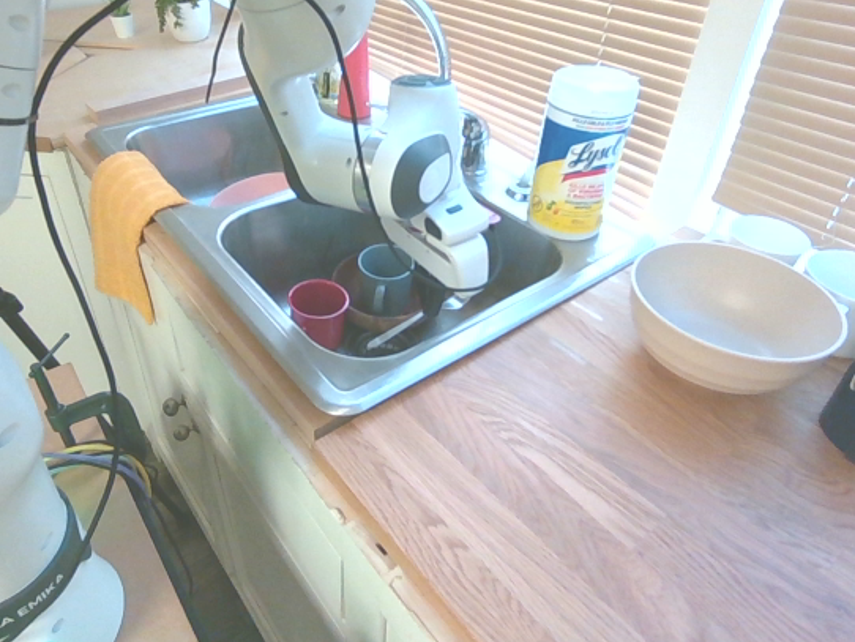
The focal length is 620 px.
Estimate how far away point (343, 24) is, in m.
0.47
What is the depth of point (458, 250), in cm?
72.8
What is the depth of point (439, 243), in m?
0.74
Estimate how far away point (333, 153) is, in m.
0.66
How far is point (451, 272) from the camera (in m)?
0.76
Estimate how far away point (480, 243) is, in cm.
73.7
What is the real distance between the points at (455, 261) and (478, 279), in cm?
4.4
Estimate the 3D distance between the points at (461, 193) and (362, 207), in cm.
14.9
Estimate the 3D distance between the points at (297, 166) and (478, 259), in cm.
24.0
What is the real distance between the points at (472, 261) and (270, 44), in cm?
36.1
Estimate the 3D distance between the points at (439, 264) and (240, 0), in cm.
42.2
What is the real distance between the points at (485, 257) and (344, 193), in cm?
19.5
